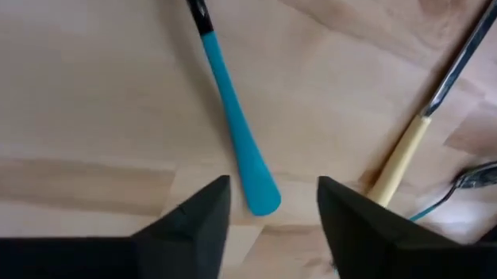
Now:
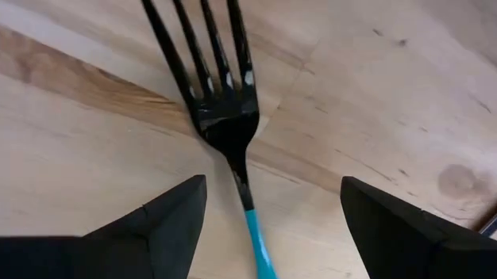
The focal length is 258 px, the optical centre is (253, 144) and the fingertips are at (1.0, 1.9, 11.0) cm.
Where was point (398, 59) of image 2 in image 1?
out of view
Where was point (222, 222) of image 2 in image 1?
[176, 74]
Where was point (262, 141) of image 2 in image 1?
out of view
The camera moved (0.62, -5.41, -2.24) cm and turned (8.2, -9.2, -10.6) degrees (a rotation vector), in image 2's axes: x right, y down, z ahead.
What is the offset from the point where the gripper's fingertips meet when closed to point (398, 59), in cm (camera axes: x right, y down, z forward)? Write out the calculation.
Same point in image 1: out of view, so can't triangulate
Estimated depth ≈ 9.6 cm
Right of the camera = (x − centre x) × depth / focal length = (398 − 253) × 9.6 / 258 = 5.4 cm
Down from the camera = (y − centre y) × depth / focal length = (59 − 144) × 9.6 / 258 = -3.2 cm
From the fingertips = (right, down, depth) − fingertips = (5.4, -3.2, 9.6) − (1.0, 1.9, 11.0) = (4.4, -5.1, -1.4) cm
Between the fingers? no
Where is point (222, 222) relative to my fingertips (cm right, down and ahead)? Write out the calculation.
Same point in image 1: (176, 74)
Lens distortion: small
With the camera's turn undone = (176, 74) rotated by (-8.2, 9.2, 10.6) degrees = (231, 105)
Parallax in y = 105 − 222 = -117 px
Pixels from centre = 105 − 144 = -39 px
Depth = (focal length × move down − pixels from centre × move ahead) / parallax = (258 × (-5.41) − (-39) × (-2.24)) / (-117) = (-1395.78 − 87.36) / (-117) = -1483.14 / (-117) = 12.7 cm
Right of the camera = (x − centre x) × depth / focal length = (222 − 253) × 12.7 / 258 = -1.5 cm
Down from the camera = (y − centre y) × depth / focal length = (222 − 144) × 12.7 / 258 = 3.8 cm
From the fingertips = (right, down, depth) − fingertips = (-1.5, 3.8, 12.7) − (1.0, 1.9, 11.0) = (-2.5, 1.9, 1.7) cm
Between the fingers? no
